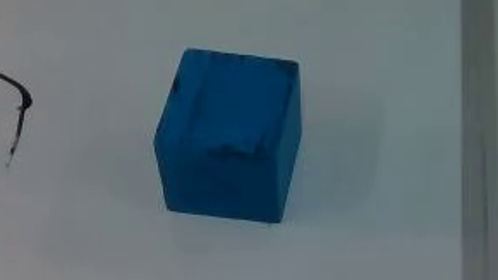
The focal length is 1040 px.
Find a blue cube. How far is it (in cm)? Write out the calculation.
Position in the image: (229, 138)
Endpoints: (217, 217), (238, 53)
Apparent span = √((238 − 217)² + (217 − 53)²) = 165 px
Actual span ≈ 7.0 cm
Depth = focal length × actual span ÷ apparent span = 1040 × 7.0 ÷ 165 = 44.1 cm
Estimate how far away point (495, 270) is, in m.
0.44
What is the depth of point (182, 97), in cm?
42.3
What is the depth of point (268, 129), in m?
0.41
